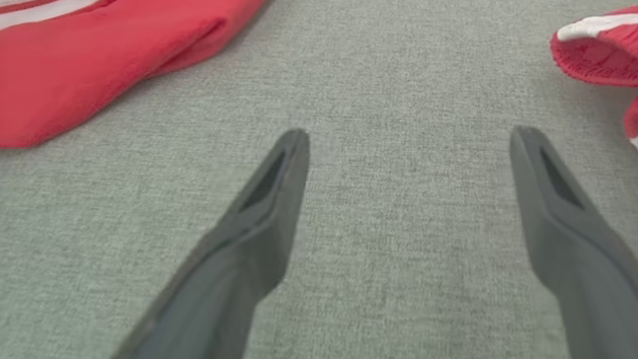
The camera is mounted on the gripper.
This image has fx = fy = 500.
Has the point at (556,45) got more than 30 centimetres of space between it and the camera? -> No
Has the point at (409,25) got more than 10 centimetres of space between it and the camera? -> Yes
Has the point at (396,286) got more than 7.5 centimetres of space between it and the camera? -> Yes
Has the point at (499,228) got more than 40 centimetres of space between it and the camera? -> No
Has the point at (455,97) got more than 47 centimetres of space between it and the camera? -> No
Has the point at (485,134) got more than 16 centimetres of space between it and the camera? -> Yes
